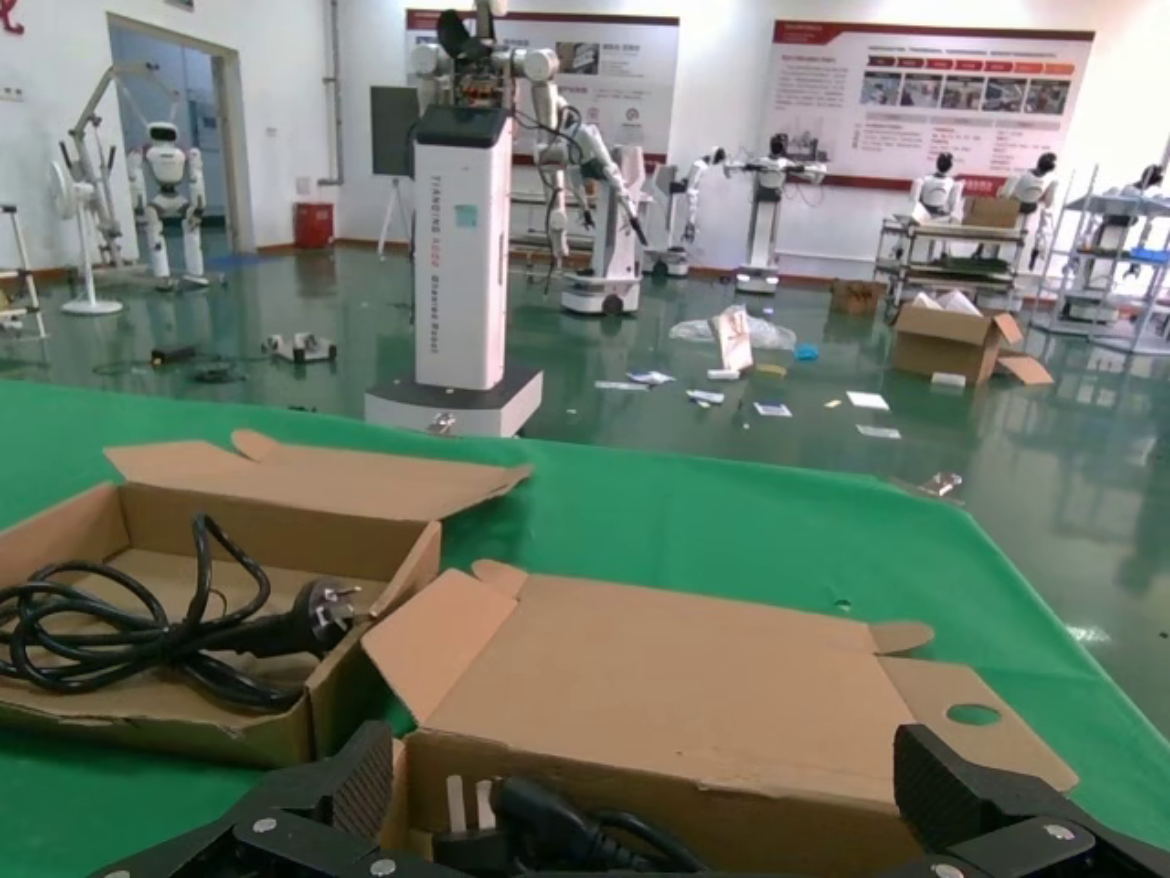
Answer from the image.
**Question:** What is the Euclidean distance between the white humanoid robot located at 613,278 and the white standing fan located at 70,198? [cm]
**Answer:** ~393.9 cm

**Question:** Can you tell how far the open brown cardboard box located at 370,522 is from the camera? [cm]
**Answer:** ~49.8 cm

